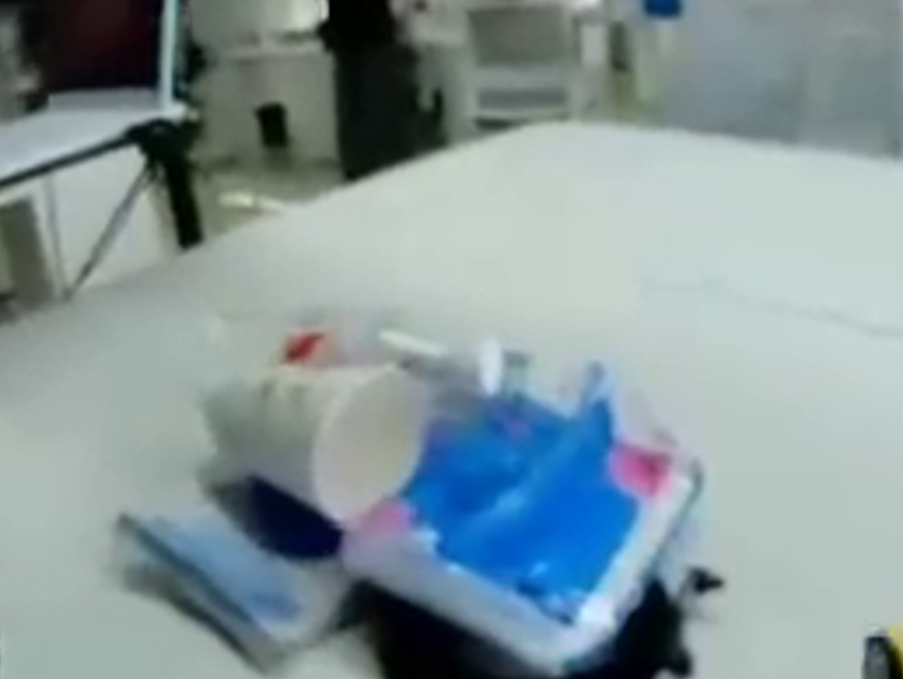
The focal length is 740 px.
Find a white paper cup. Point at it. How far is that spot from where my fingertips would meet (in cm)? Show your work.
Where the fingertips would meet: at (478, 615), depth ≈ 12.8 cm
White paper cup: at (327, 432), depth ≈ 29.3 cm
Ahead = object depth − fingertip depth = 29.3 − 12.8 = 16.5 cm
Right of the fingertips ≈ -4.7 cm
Down from the fingertips ≈ -0.8 cm
Distance = √(ahead² + right² + down²) = √(16.5² + (-4.7)² + (-0.8)²) = 17.2 cm
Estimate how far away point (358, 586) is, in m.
0.29
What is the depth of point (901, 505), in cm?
29.4
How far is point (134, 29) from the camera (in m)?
0.69
